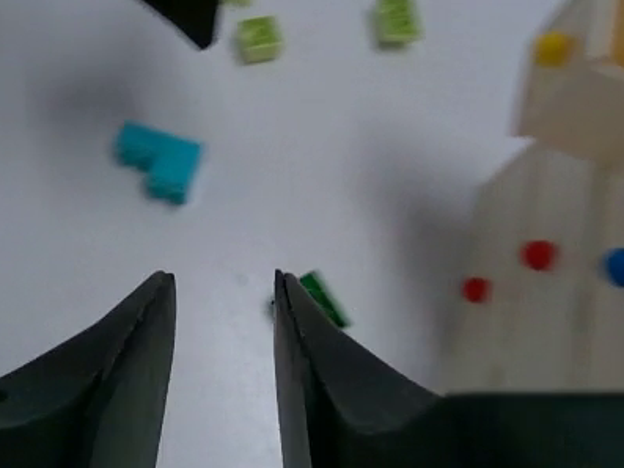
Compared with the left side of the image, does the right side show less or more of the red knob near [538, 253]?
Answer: More
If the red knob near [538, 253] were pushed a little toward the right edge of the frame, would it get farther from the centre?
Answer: Yes
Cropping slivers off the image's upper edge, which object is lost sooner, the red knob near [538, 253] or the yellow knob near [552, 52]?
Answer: The yellow knob
